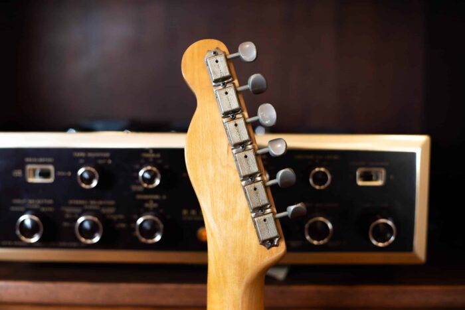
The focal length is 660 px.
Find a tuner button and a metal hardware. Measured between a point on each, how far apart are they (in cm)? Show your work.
Tuner button: pixel (245, 52), depth ≈ 49.6 cm
Metal hardware: pixel (244, 137), depth ≈ 49.9 cm
Difference across the image ≈ 6.4 cm
Depth difference = 49.9 - 49.6 = 0.3 cm
Distance = sqrt(difference across the image^2 + depth difference^2) = sqrt(6.4^2 + 0.3^2) = 6.4 cm
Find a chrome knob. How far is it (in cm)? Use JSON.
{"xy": [29, 228], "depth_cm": 59.9}
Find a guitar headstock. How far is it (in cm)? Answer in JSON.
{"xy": [233, 159], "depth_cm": 50.3}
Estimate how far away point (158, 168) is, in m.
0.60
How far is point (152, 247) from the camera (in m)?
0.61
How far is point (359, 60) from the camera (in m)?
0.79
